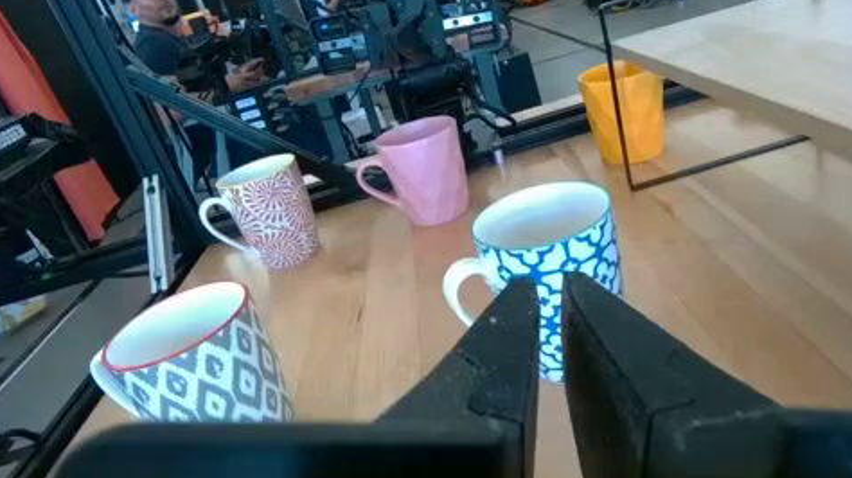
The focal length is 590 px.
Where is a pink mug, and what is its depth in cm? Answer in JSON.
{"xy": [419, 148], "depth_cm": 58.8}
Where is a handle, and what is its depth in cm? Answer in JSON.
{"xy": [211, 202], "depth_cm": 59.5}
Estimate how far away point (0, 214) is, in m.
0.743
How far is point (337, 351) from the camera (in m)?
0.464
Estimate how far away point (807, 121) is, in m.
0.270
